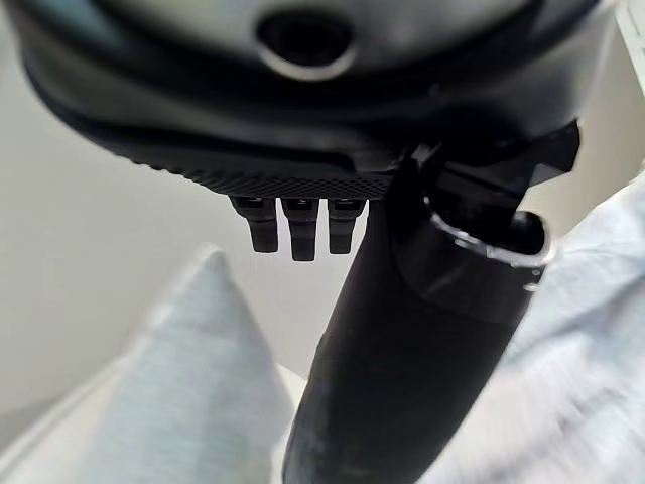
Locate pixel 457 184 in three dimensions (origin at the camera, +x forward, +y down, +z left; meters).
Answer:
(0.054, -0.012, -0.021)

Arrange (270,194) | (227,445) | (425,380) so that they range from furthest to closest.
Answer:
1. (227,445)
2. (270,194)
3. (425,380)

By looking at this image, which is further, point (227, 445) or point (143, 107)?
point (227, 445)

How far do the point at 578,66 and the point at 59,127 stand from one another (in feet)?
2.054

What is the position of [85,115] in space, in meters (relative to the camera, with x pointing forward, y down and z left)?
(0.061, -0.028, 0.050)

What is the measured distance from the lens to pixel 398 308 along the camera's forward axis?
0.058 m

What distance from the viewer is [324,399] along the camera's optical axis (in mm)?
72

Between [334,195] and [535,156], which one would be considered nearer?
[535,156]

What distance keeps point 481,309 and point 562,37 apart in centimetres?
4.0

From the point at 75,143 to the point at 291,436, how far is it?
57.5 cm

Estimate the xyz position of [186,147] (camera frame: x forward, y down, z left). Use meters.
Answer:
(0.052, -0.018, 0.026)

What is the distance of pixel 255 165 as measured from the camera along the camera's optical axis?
5.7cm

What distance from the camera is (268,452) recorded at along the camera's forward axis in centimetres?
17.2

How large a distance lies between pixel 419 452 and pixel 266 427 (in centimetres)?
13.9

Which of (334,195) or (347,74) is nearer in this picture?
(347,74)

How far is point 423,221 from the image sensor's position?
0.169 ft

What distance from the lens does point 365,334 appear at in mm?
63

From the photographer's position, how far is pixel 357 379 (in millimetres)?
65

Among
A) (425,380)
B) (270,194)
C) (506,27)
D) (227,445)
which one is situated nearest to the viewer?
(506,27)

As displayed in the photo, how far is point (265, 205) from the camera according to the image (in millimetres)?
119

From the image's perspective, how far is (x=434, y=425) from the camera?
0.209 feet

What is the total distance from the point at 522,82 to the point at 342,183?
34 mm

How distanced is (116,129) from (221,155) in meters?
0.026
